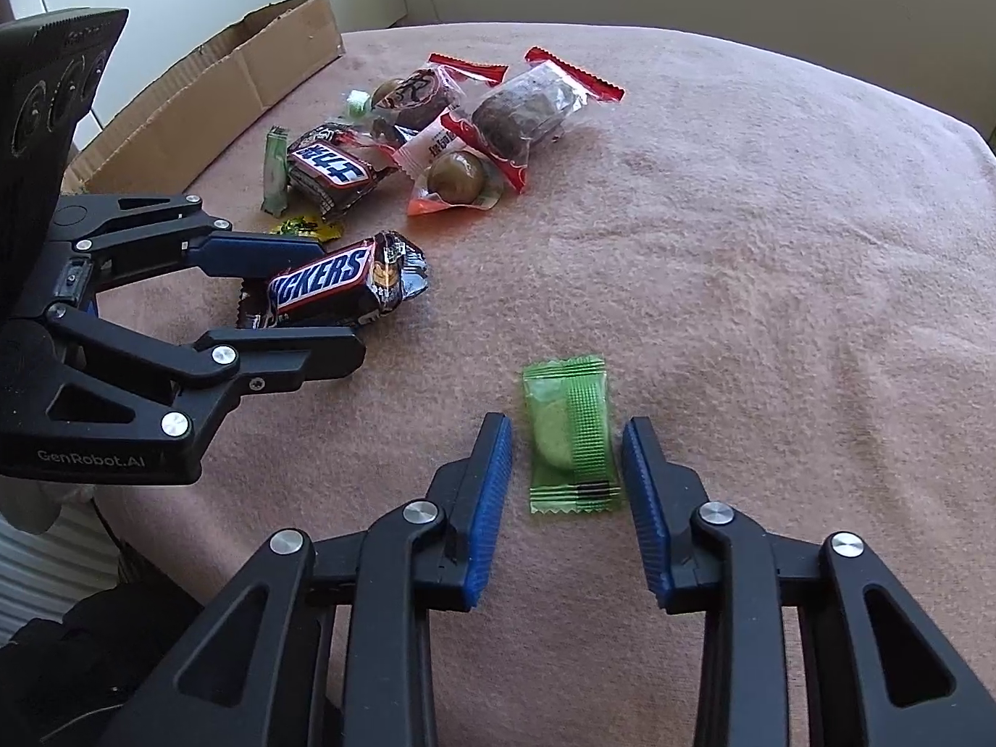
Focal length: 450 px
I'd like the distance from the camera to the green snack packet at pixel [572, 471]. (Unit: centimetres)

11.5 cm.

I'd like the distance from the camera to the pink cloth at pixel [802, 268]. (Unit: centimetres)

15.4 cm.

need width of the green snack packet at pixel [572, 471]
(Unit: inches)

0.8 in.

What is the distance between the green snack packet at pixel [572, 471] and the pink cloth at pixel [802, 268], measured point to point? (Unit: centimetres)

11.4 cm.

